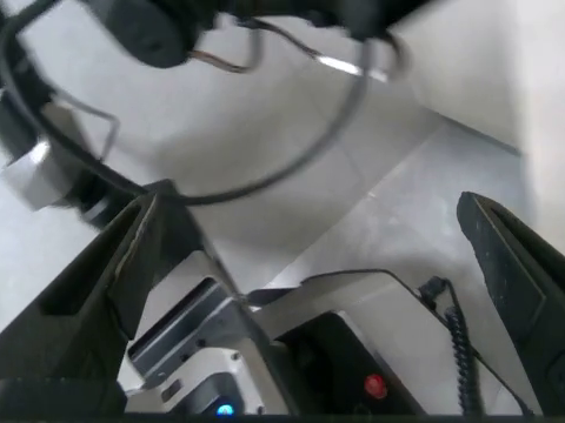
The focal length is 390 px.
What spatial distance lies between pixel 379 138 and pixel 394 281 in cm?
39.2

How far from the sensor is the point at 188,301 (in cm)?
44.1

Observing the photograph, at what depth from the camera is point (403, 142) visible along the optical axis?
94.9 cm

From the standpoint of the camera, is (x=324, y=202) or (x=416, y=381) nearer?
(x=416, y=381)

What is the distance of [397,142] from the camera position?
0.94 m

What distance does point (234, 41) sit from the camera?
2.216 feet

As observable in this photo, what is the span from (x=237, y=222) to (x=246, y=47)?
0.39 meters

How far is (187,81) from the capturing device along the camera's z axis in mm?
685

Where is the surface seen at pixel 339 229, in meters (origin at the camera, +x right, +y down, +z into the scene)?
(0.146, 0.047, 0.979)

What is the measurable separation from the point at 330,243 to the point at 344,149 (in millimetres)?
243

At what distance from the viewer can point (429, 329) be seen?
2.046ft

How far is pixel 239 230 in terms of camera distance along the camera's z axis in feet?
3.02

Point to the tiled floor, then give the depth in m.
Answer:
(384, 235), 0.896 m

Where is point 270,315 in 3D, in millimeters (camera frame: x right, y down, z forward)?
(-22, 190, 700)

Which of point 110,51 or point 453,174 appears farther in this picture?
point 453,174

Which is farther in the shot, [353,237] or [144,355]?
[353,237]

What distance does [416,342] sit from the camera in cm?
62.0

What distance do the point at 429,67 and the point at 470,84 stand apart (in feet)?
0.33
